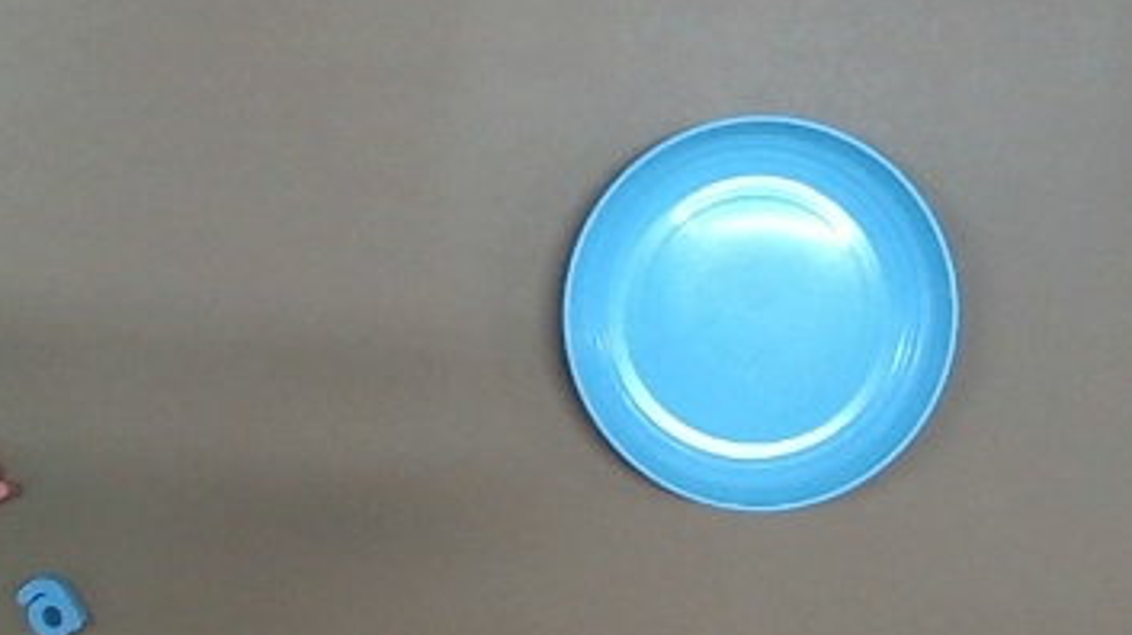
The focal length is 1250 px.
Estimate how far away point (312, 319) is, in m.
0.632
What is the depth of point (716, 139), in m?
0.619
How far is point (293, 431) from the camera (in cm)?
63.5
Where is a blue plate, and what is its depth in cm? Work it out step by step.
Position in the image: (761, 287)
Edges: (566, 312), (957, 312)
Span in the image = 957 − 566 = 391 px
Physical span ≈ 19.6 cm
Depth = focal length × physical span ÷ span in the image = 1250 × 19.6 ÷ 391 = 62.7 cm
